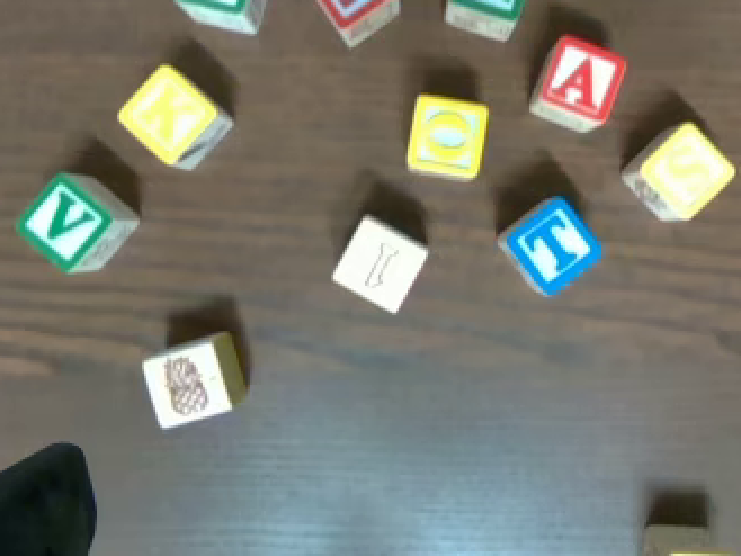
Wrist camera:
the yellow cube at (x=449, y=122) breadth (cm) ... 2.8
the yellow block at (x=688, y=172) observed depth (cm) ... 30.2
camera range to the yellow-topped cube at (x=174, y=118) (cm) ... 29.6
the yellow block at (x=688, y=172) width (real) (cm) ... 3.1
